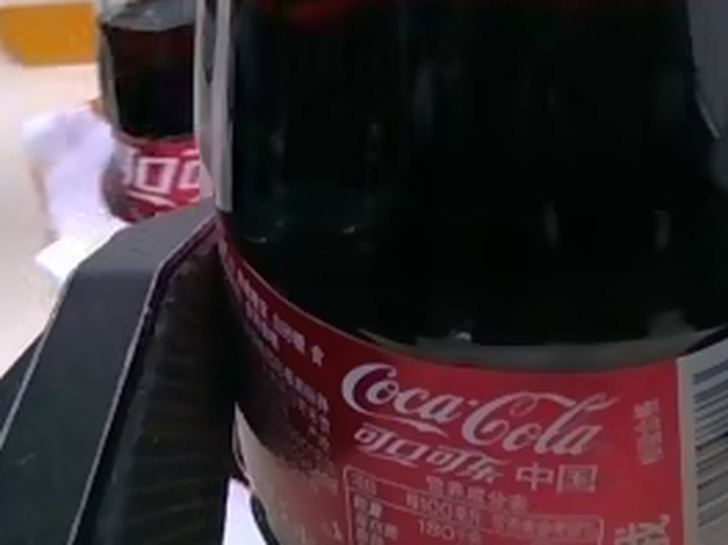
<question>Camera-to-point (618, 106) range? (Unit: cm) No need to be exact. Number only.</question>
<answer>6</answer>
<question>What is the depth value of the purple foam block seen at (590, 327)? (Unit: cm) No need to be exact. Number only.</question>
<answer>purple foam block not visible</answer>
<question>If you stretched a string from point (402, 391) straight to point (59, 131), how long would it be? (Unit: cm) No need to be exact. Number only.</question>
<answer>26</answer>
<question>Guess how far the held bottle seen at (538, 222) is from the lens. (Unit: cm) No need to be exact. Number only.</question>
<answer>6</answer>
